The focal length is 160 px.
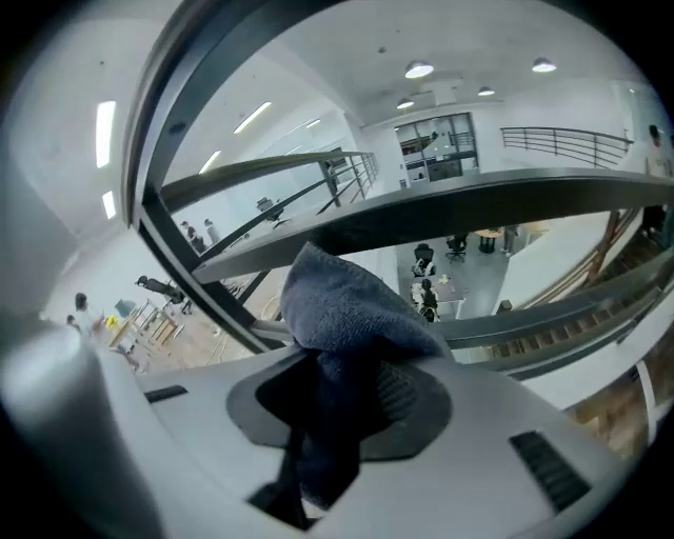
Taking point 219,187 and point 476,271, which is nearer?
point 219,187

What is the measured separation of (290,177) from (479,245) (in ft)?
25.07

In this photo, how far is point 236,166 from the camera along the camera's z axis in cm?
55.3

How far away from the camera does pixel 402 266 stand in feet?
18.53

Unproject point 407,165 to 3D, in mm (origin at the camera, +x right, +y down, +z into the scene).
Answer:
(3649, -5183, 7152)

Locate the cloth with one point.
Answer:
(342,304)

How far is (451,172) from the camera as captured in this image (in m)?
6.66

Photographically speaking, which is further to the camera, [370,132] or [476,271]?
[370,132]

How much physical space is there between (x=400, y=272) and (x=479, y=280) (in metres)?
2.62

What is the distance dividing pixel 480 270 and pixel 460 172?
587.2 cm

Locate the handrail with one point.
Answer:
[158,158]

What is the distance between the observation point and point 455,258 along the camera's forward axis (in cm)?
508.1

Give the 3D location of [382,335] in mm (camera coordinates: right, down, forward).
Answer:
(33, 50, 106)

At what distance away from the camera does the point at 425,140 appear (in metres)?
6.21

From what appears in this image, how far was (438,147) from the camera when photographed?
6.23 m

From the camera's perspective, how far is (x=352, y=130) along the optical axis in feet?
13.84

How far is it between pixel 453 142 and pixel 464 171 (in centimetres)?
161.1

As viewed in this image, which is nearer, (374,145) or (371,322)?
(371,322)

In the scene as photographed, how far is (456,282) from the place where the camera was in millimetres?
3386
